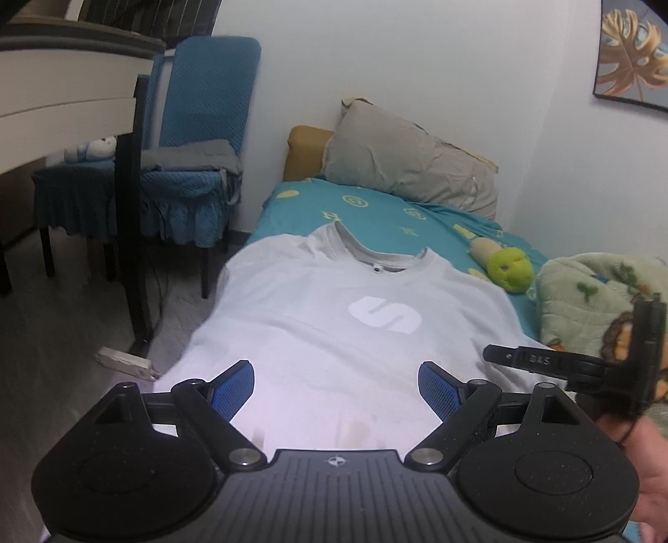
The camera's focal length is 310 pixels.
closer one (the spot at pixel [166, 275], the spot at pixel [531, 178]) = spot at pixel [166, 275]
the spot at pixel [491, 175]–the spot at pixel [97, 343] distance (inches) = 59
more distant of the spot at pixel [74, 274] / the spot at pixel [518, 179] = spot at pixel [518, 179]
depth margin the spot at pixel [491, 175] over the spot at pixel [97, 343] (inches) = 15
range the spot at pixel [74, 274] to the spot at pixel [204, 106] (inches) = 32
